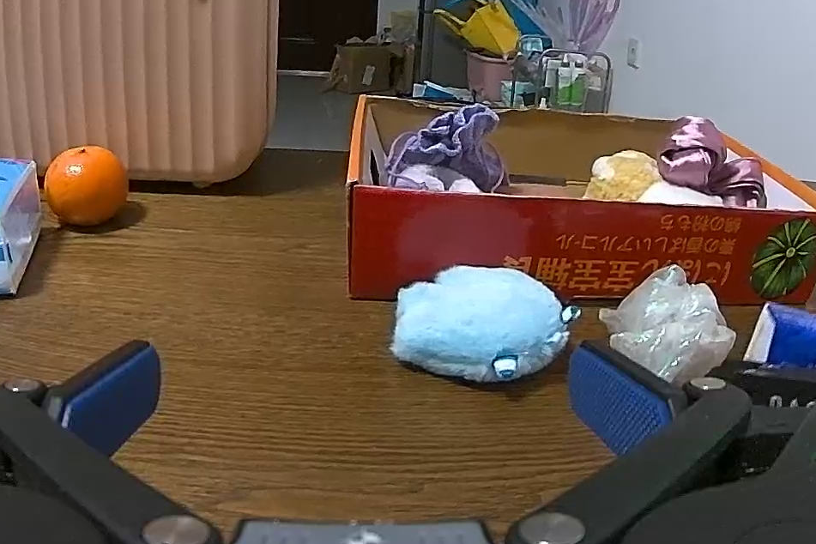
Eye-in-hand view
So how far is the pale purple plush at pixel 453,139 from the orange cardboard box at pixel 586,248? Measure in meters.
0.112 m
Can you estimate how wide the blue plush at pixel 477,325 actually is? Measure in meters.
0.084 m
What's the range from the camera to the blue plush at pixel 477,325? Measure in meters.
0.290 m
